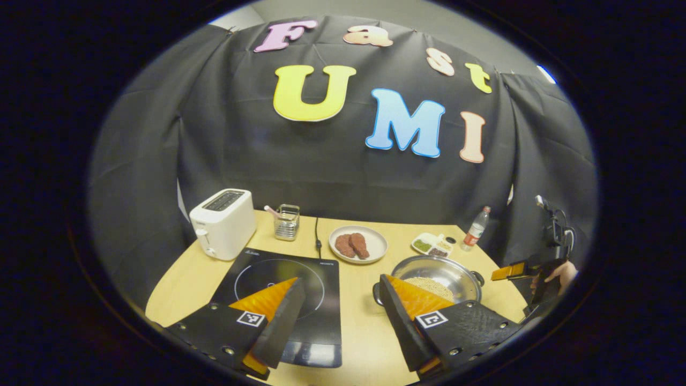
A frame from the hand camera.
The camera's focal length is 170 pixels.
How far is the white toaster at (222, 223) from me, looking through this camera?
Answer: Estimated at 36.5 centimeters.
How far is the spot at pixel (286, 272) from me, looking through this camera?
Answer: Estimated at 37.6 centimeters.
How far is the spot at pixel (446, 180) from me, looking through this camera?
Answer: Estimated at 78.3 centimeters.
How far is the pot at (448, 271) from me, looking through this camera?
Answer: Estimated at 41.7 centimeters.
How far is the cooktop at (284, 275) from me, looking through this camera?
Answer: Estimated at 36.4 centimeters.
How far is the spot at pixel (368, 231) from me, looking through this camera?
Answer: Estimated at 67.4 centimeters.
